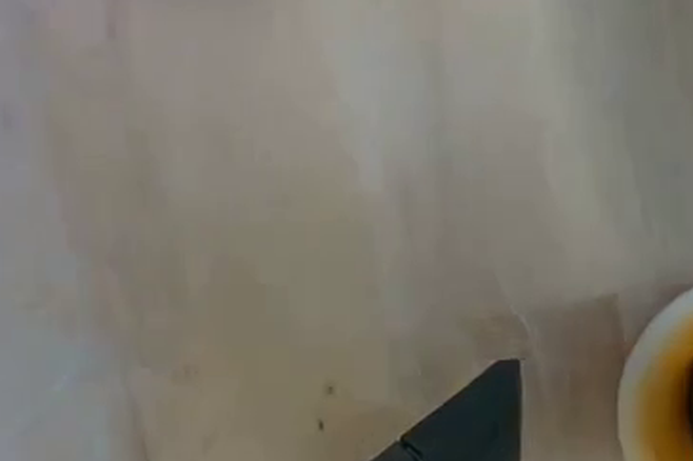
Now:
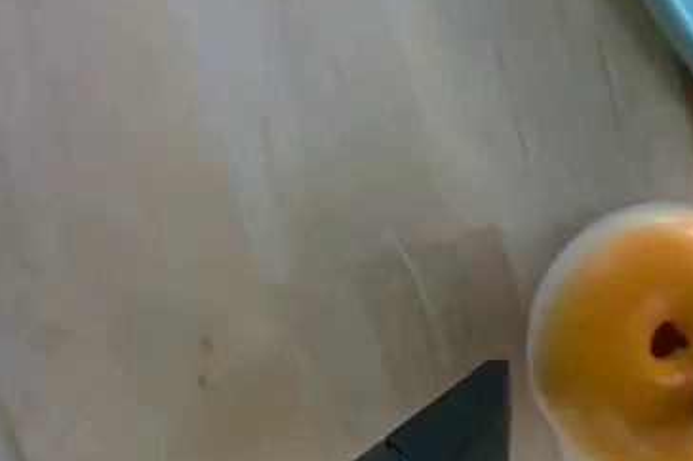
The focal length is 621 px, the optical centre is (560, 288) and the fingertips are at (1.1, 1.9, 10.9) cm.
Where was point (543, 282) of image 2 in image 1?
[640, 338]
